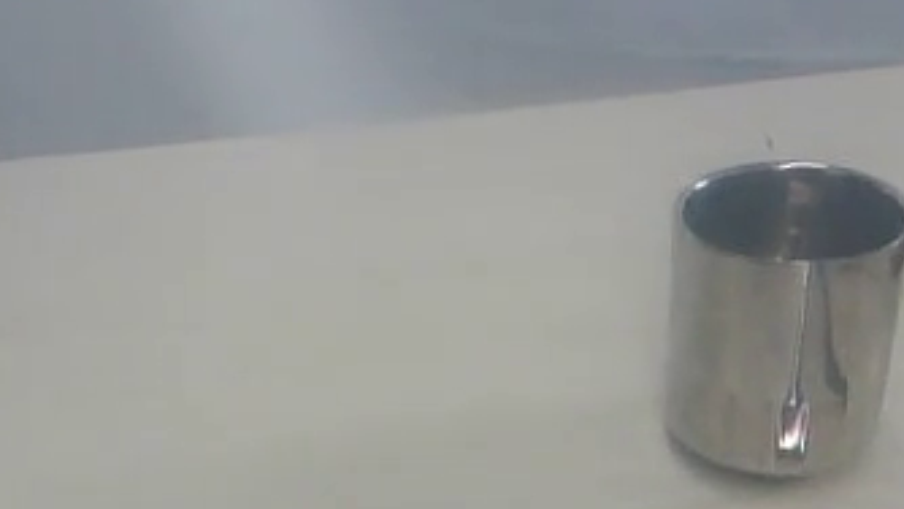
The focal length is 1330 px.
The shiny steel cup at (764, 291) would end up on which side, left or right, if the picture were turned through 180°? Left.
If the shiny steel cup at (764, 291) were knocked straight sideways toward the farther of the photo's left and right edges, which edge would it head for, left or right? Left.
